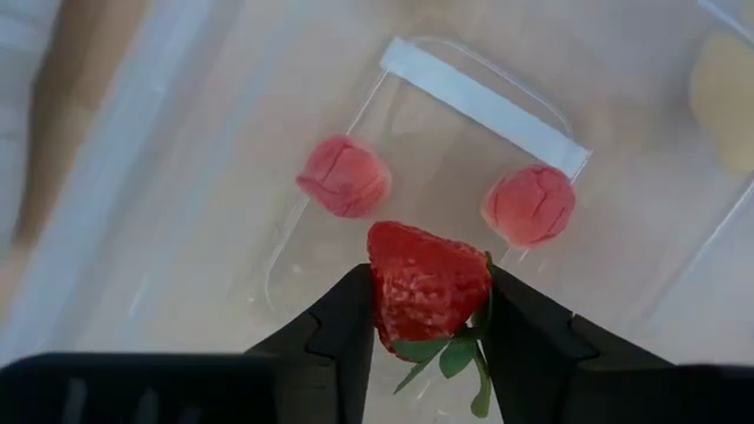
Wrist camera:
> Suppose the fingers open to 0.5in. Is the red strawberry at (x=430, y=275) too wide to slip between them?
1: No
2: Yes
2
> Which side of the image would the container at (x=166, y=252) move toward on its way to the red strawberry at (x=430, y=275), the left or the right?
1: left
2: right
2
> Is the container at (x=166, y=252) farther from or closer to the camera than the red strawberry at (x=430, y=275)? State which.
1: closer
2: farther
2
